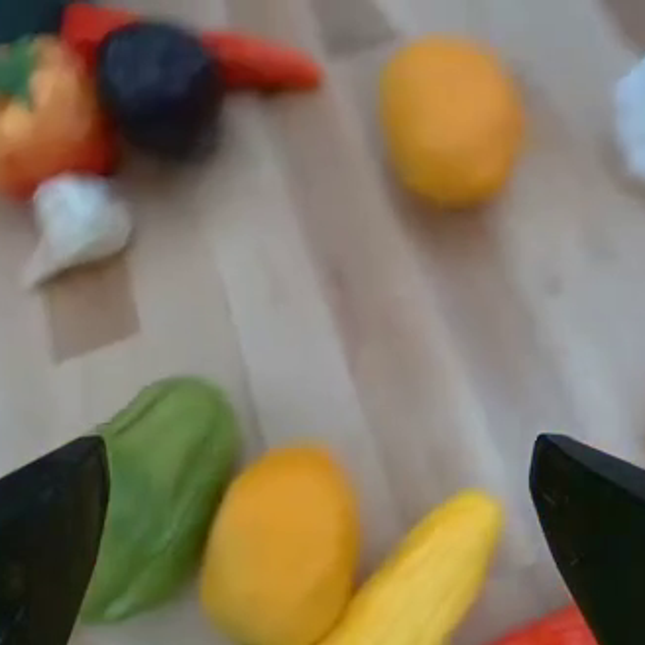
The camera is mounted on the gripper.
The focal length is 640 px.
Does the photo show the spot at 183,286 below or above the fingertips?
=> above
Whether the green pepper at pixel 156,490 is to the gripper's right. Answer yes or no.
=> no
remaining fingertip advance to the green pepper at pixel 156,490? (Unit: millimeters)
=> 102 mm
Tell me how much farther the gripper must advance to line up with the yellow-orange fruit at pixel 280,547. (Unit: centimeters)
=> 8.2 cm
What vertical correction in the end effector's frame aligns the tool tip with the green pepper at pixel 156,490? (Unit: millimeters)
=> 69 mm down
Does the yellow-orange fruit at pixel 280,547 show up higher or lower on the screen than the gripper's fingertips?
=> lower
